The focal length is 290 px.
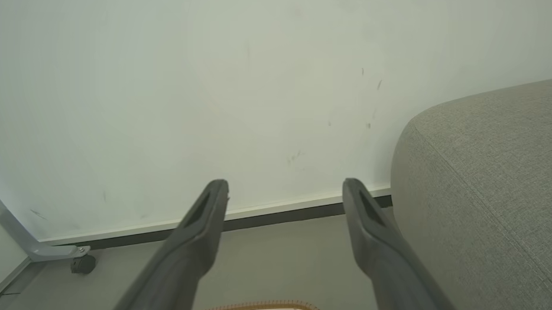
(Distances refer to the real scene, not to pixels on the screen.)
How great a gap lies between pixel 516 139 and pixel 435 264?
0.193m

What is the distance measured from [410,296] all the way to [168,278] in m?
0.058

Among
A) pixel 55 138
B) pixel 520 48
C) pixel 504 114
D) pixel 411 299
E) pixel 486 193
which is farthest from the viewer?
pixel 55 138

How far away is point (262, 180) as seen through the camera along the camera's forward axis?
2.594ft

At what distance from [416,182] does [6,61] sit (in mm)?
934

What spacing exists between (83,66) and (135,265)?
21.65 inches

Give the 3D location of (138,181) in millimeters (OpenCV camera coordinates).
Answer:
(-386, 76, 836)

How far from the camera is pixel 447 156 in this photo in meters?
0.386

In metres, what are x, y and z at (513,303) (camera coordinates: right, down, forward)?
(0.214, 0.133, 0.230)

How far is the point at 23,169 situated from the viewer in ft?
2.816

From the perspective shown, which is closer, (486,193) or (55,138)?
(486,193)

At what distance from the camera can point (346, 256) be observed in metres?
0.679

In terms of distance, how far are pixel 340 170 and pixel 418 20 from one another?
372 millimetres

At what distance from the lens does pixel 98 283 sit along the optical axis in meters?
0.856

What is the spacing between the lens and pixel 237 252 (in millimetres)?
810

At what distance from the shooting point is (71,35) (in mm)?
673

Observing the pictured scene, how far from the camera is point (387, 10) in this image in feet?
1.914

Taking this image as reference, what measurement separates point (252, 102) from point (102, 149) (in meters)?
0.431

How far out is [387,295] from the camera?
0.219 feet

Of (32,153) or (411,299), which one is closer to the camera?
(411,299)

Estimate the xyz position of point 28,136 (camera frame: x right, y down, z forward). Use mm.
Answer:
(-662, -50, 804)

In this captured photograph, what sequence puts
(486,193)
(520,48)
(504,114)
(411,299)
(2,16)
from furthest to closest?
1. (2,16)
2. (520,48)
3. (504,114)
4. (486,193)
5. (411,299)

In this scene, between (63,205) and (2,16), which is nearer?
(2,16)
